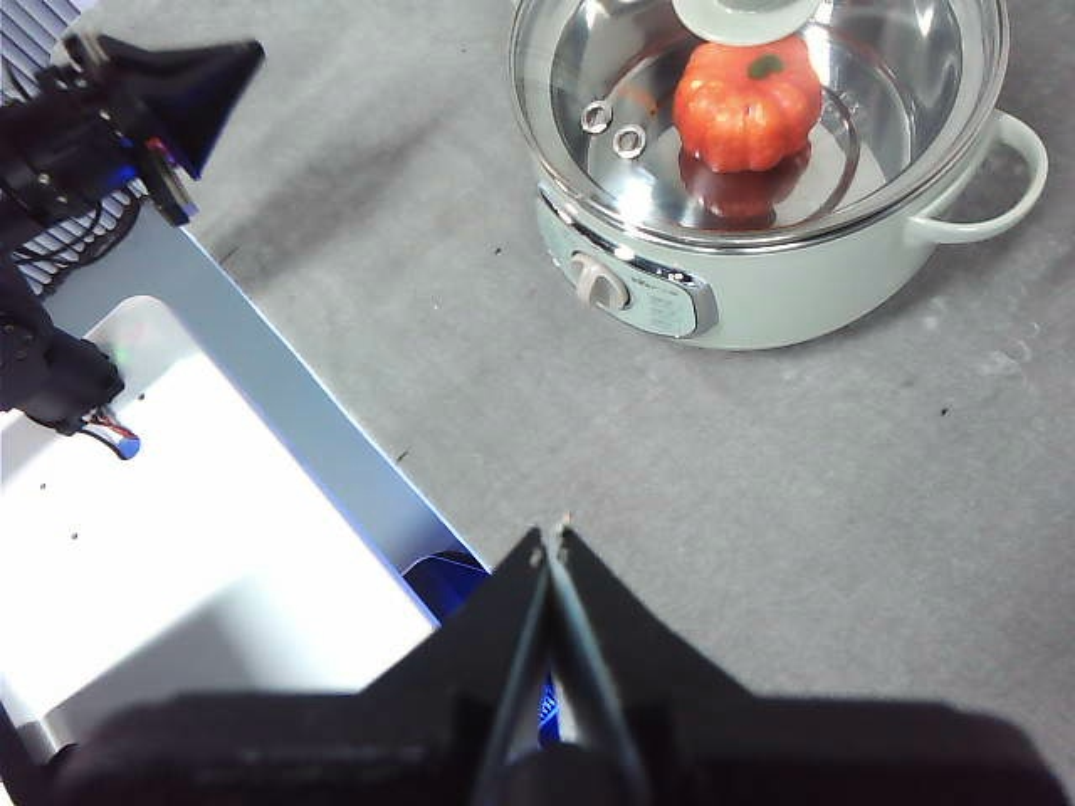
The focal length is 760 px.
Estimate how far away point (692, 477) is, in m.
0.453
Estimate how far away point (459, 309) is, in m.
0.519
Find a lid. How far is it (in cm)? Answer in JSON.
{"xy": [909, 68], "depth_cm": 41.5}
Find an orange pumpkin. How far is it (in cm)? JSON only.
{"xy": [748, 101], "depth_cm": 41.0}
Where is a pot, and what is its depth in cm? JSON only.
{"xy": [650, 251], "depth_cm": 36.7}
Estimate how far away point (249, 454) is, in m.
0.520
